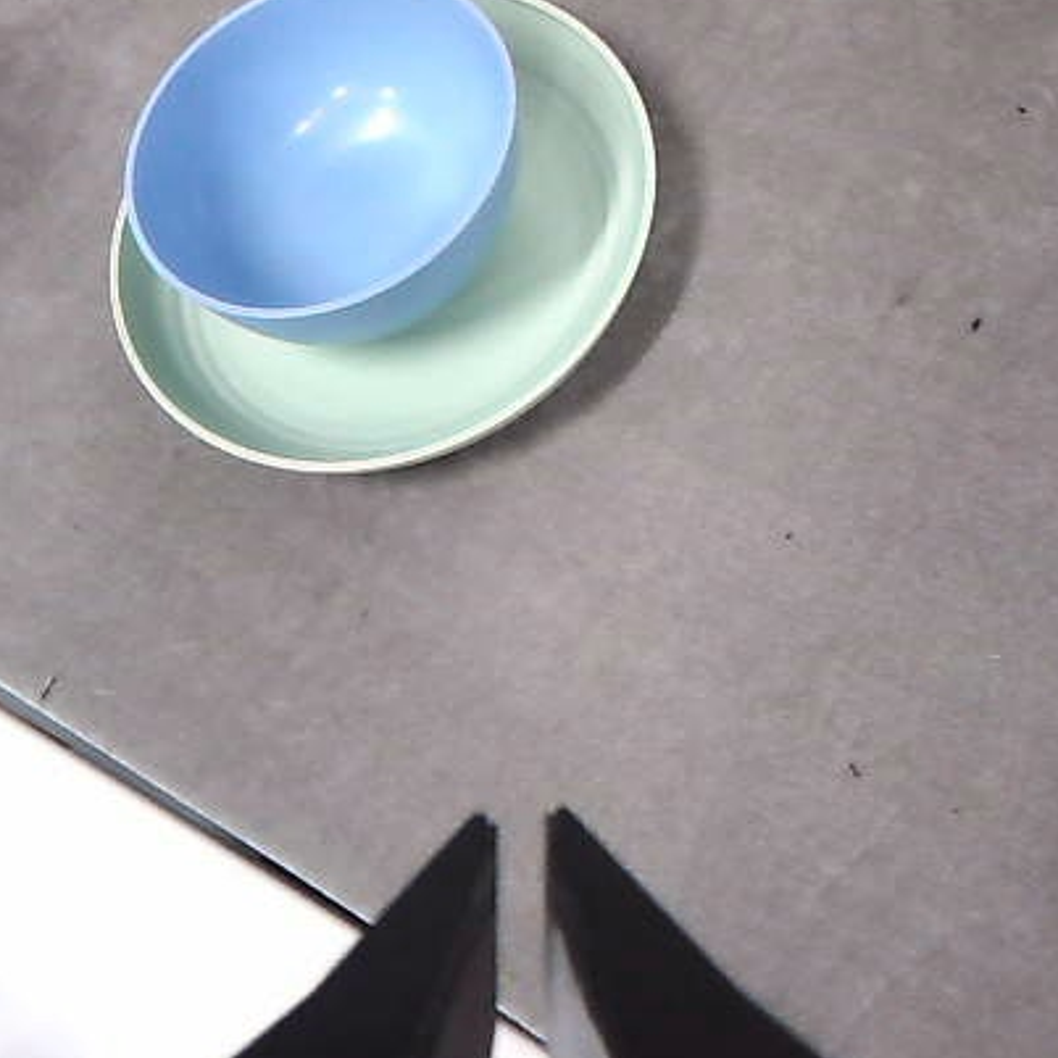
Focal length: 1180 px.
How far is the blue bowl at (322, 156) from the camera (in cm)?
40.6
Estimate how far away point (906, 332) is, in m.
0.382
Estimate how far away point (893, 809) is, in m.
0.335
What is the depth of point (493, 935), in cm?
10.7
